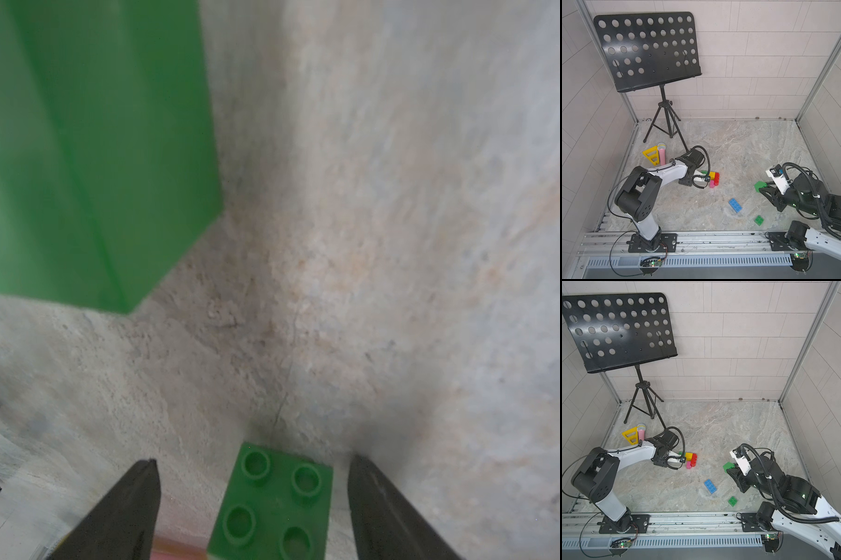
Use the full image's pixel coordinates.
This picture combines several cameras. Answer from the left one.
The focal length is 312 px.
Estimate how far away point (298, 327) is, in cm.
6.8
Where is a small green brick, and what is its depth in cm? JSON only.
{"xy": [275, 500], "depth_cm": 8.6}
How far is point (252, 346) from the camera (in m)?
0.076
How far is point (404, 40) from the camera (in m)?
0.038
